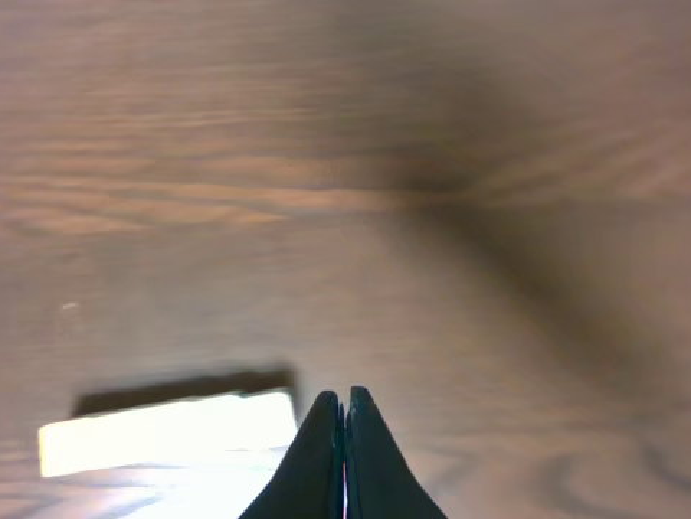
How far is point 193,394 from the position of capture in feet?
1.045

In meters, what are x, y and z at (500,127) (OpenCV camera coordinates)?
(0.120, -0.102, 0.363)

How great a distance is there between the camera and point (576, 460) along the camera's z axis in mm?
324

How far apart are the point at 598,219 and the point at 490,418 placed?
16.9 cm

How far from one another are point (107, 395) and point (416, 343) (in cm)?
21.7

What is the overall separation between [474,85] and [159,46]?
0.819ft

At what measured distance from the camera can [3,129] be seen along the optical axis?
343 millimetres

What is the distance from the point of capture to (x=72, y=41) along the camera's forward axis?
35.8 cm

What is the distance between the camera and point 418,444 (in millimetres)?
320

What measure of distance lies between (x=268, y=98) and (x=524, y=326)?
0.838 feet

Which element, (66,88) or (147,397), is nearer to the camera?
(147,397)

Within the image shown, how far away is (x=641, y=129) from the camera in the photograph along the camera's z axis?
369 millimetres

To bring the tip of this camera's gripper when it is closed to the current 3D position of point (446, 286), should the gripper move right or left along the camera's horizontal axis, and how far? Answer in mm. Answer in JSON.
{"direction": "right", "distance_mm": 75}

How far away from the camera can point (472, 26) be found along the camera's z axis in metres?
0.377

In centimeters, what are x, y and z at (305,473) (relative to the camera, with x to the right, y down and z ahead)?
(-0.5, 2.8, 6.2)

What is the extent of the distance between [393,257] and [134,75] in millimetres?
243

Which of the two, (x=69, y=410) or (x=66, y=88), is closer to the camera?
(x=69, y=410)

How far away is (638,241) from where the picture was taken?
35.3 centimetres

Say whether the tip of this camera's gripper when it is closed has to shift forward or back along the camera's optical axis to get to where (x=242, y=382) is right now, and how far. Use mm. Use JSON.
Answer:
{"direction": "forward", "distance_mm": 226}

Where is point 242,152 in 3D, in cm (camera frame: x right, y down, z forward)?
(-7.7, -8.1, 34.9)

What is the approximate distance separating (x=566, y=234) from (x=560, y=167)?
0.052 meters

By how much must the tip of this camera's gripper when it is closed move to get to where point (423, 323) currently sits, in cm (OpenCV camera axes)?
(5.8, 1.1, 24.0)

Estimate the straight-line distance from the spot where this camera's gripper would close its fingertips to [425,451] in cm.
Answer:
25.1

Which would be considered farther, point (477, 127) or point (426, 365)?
point (477, 127)

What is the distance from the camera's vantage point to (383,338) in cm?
33.1
